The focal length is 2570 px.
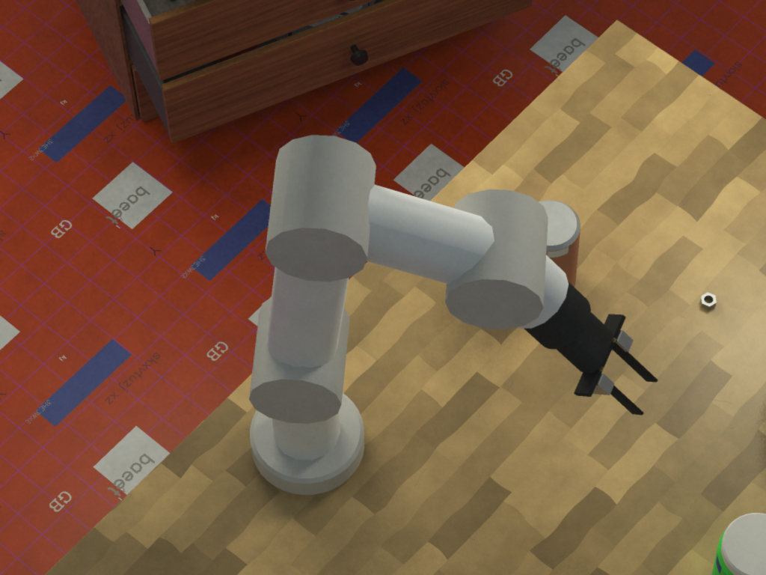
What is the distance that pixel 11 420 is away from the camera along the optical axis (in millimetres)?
3829

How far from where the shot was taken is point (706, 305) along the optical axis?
288.5cm

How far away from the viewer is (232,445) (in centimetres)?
281.4

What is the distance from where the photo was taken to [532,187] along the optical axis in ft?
9.779

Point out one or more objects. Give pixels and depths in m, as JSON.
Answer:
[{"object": "nut", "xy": [710, 297], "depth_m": 2.894}]

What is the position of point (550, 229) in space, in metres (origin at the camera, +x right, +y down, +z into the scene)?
(0.183, -0.063, 2.806)

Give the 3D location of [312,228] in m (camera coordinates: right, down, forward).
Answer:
(-0.064, -0.053, 2.335)

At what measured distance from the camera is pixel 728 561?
2.629m

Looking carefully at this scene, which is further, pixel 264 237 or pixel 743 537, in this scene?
pixel 264 237

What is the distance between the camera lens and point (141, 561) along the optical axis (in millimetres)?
2744

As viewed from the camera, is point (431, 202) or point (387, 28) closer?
point (431, 202)

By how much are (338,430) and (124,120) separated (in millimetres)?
1451

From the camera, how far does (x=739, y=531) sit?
264.5cm

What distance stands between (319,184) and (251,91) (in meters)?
1.534

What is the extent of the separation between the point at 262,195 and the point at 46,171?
346 mm

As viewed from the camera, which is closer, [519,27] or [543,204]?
[543,204]

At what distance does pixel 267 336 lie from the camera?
2604 millimetres

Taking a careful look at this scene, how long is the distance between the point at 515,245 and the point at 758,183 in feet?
1.995
